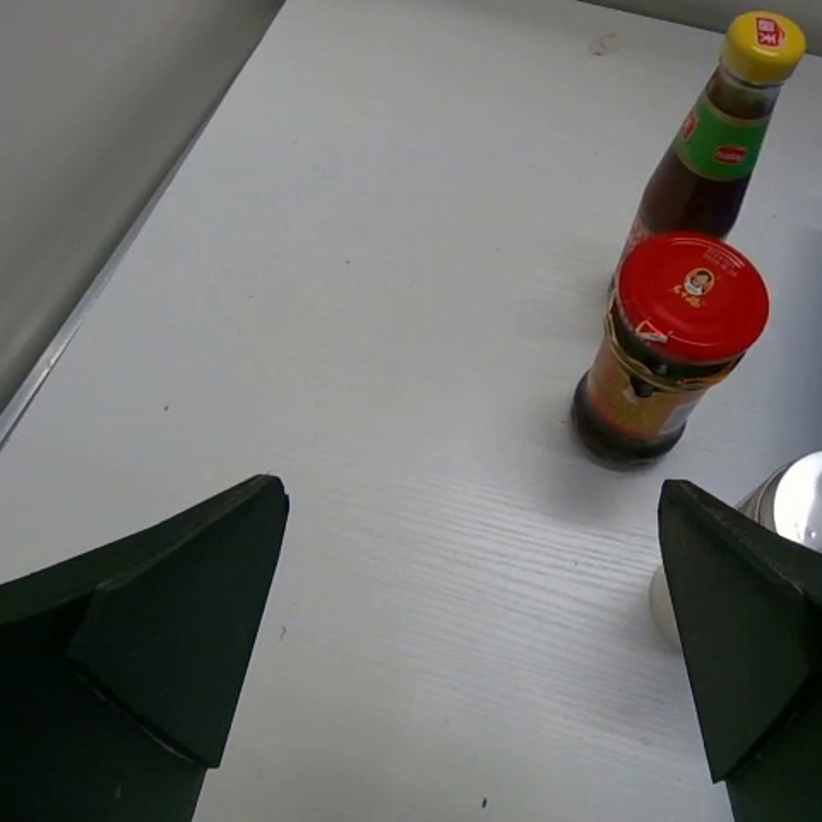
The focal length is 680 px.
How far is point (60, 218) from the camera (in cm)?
44.0
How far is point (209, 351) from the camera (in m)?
0.409
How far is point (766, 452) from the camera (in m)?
0.404
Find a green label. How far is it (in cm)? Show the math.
Position in the image: (716, 144)
Edge pixels: (681, 127), (755, 155)
Span in pixels = √((755 - 681)² + (155 - 127)²) = 79 px
Actual span ≈ 3.7 cm
Depth = focal length · actual span / span in pixels = 680 · 3.7 / 79 = 31.8 cm
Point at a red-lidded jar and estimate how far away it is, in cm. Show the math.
Position in the image: (685, 317)
Edge pixels: (610, 308), (710, 386)
Span in pixels = √((710 - 610)² + (386 - 308)²) = 127 px
Actual span ≈ 5.6 cm
Depth = focal length · actual span / span in pixels = 680 · 5.6 / 127 = 30.0 cm
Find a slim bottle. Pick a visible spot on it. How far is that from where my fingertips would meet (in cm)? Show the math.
Where the fingertips would meet: at (468, 493), depth ≈ 14.9 cm
Slim bottle: at (697, 187), depth ≈ 33.1 cm
Ahead = object depth - fingertip depth = 33.1 - 14.9 = 18.2 cm
Right of the fingertips ≈ 10.7 cm
Down from the fingertips ≈ -13.0 cm
Distance = √(ahead² + right² + down²) = √(18.2² + 10.7² + (-13.0)²) = 24.8 cm
